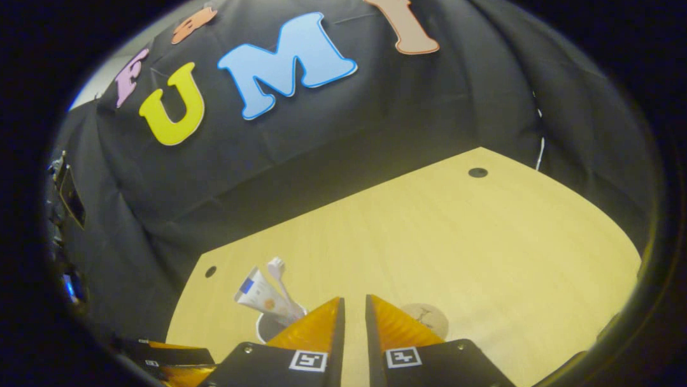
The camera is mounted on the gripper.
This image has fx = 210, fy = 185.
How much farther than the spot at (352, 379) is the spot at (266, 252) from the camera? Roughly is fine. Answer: 368mm behind.
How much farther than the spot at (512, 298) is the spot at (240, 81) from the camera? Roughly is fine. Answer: 269mm behind.
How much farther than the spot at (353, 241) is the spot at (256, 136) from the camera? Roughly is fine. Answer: 116mm behind.
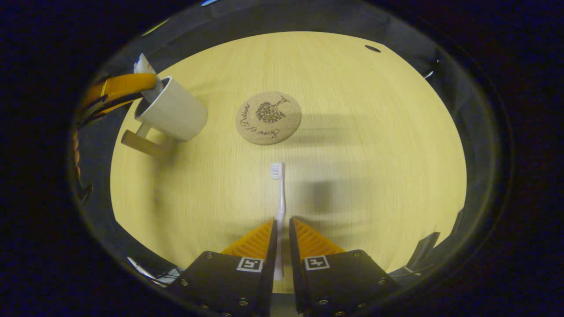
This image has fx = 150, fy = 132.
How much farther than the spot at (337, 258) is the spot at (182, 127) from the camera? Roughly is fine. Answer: 88mm behind.
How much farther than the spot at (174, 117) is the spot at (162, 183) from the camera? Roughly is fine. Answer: 48mm behind.
